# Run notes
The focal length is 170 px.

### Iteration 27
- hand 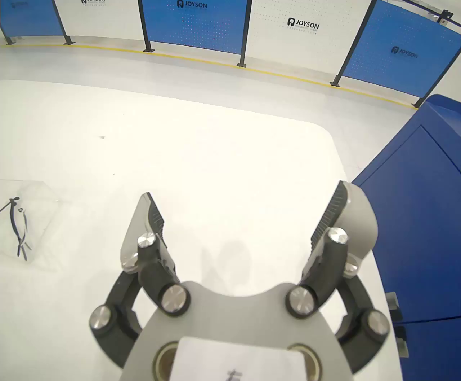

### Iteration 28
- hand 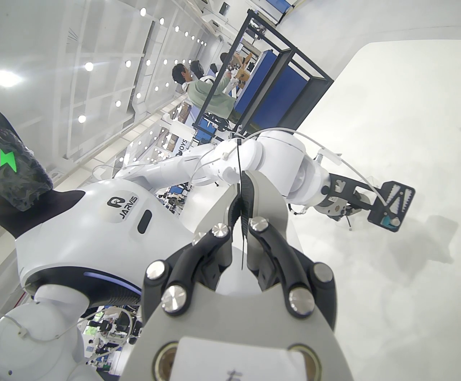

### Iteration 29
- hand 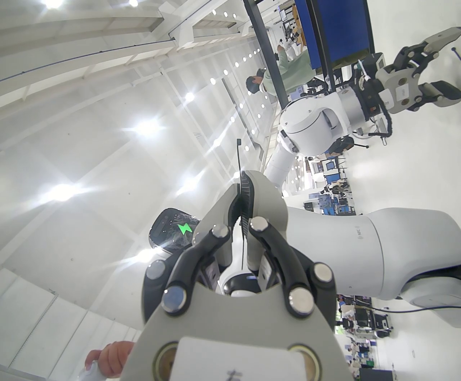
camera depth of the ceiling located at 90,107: 263.0 cm
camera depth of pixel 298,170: 565.1 cm
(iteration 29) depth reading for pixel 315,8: 89.7 cm
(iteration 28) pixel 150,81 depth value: 509.5 cm
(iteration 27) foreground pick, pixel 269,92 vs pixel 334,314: pixel 334,314
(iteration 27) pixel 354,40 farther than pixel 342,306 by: 199.2 cm
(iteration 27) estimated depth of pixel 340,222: 8.3 cm
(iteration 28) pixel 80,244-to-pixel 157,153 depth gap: 536.0 cm
